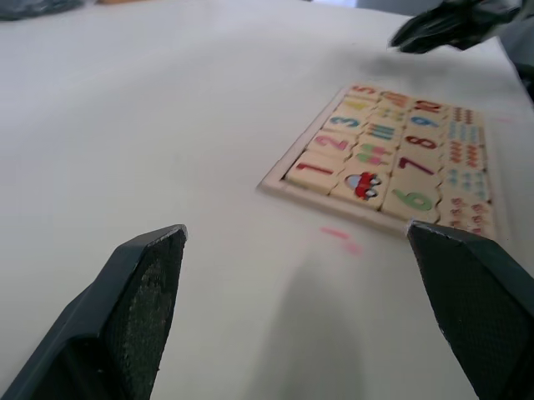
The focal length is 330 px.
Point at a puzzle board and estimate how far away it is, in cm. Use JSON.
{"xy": [386, 158], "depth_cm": 21.2}
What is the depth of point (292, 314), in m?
0.12
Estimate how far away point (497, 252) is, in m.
0.07
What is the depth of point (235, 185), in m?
0.18
